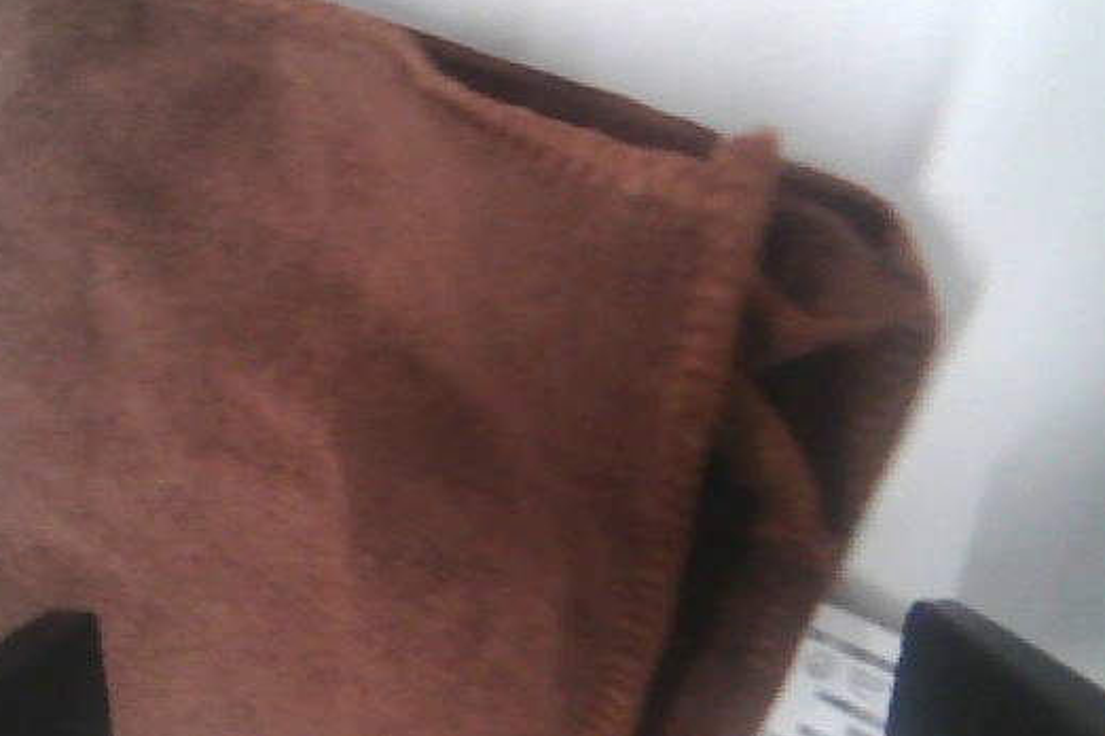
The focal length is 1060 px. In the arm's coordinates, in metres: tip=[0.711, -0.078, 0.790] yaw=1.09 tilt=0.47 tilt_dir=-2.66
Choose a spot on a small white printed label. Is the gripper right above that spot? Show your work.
Small white printed label: pixel (847, 728)
Where the gripper would land: (572, 613)
Offset right in the picture ≈ 0.036 m
Offset up in the picture ≈ -0.015 m
Picture right, in the arm's axes = (cos(yaw), sin(yaw)) = (cos(1.09), sin(1.09)) = (0.462, 0.887)
Picture up, in the arm's axes = (-sin(yaw), cos(yaw)) = (-0.887, 0.462)
Move = offset right × picture right + offset up × picture up = 0.036 × (0.462, 0.887) + (-0.015) × (-0.887, 0.462) = (0.030, 0.025) m
Target = tip + move = (0.711, -0.078) + (0.030, 0.025) = (0.741, -0.053) m
Distance to move = √(0.030² + 0.025²) = 0.039 m
Lined up (within 0.02 m)? 0.039 ≥ 0.02, so no
